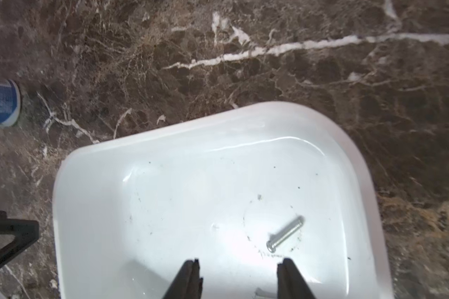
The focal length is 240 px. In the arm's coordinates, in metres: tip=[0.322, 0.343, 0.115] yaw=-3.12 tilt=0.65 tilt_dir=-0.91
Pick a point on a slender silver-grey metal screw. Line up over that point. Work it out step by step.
Slender silver-grey metal screw: pixel (277, 239)
Spot straight below the gripper: (288, 215)
Offset right in the image: about -0.008 m
Offset up in the image: about -0.019 m
Image right, in the arm's axes = (cos(yaw), sin(yaw)) = (cos(-3.12), sin(-3.12)) = (-1.000, -0.022)
Image up, in the arm's axes = (-sin(yaw), cos(yaw)) = (0.022, -1.000)
Move = offset right * image right + offset up * image up = -0.008 * (-1.000, -0.022) + (-0.019) * (0.022, -1.000) = (0.008, 0.019) m
Goal = tip + move = (0.322, 0.343) + (0.008, 0.019) = (0.330, 0.362) m
Distance to move = sqrt(0.008^2 + 0.019^2) = 0.021 m
Lined up before moving (within 0.02 m)? 0.021 >= 0.02, so no
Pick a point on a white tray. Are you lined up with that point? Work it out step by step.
White tray: pixel (164, 196)
Spot straight below the gripper: (288, 215)
Offset right in the image: about -0.121 m
Offset up in the image: about 0.005 m
Image right, in the arm's axes = (cos(yaw), sin(yaw)) = (cos(-3.12), sin(-3.12)) = (-1.000, -0.022)
Image up, in the arm's axes = (-sin(yaw), cos(yaw)) = (0.022, -1.000)
Move = offset right * image right + offset up * image up = -0.121 * (-1.000, -0.022) + 0.005 * (0.022, -1.000) = (0.121, -0.002) m
Goal = tip + move = (0.322, 0.343) + (0.121, -0.002) = (0.443, 0.341) m
Distance to move = sqrt(0.121^2 + (-0.002)^2) = 0.121 m
Lined up (within 0.02 m)? 0.121 >= 0.02, so no
